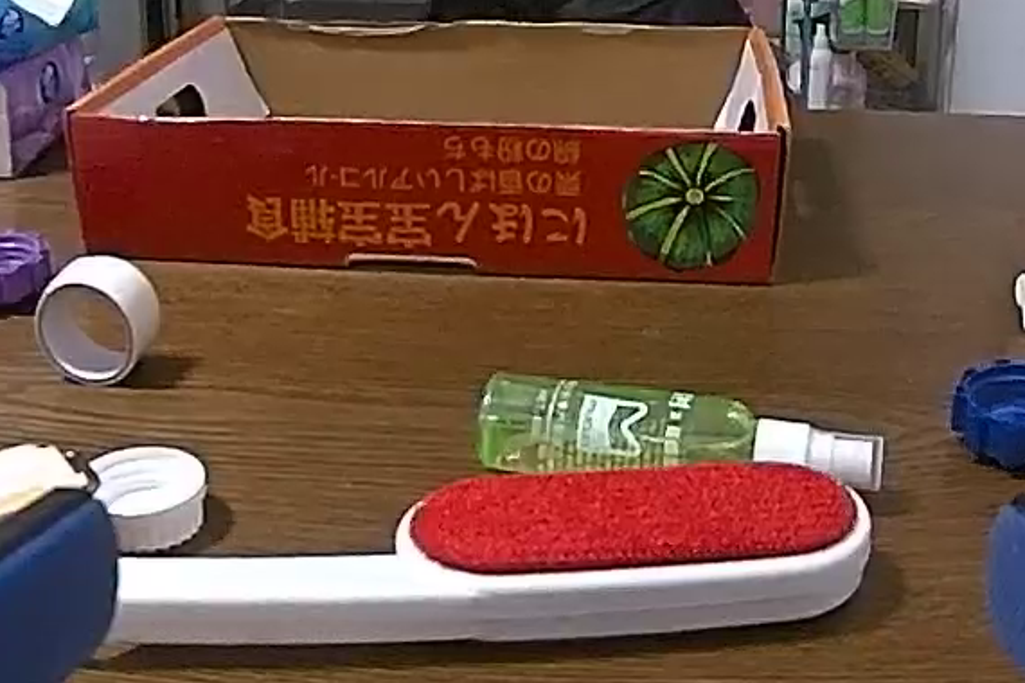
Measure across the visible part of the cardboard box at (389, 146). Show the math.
Physical span ≈ 32.0 cm
Opposite edges: (68, 138), (784, 156)
Apparent span = √((784 - 68)² + (156 - 138)²) = 716 px
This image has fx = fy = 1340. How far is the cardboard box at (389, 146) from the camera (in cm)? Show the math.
Distance = focal length · physical span / apparent span = 1340 · 32.0 / 716 = 59.9 cm
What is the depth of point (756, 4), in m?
2.792
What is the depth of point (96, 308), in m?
0.488
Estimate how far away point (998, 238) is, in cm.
63.7
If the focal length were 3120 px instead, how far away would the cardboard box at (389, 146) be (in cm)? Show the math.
Distance = focal length · physical span / apparent span = 3120 · 32.0 / 716 = 139.4 cm
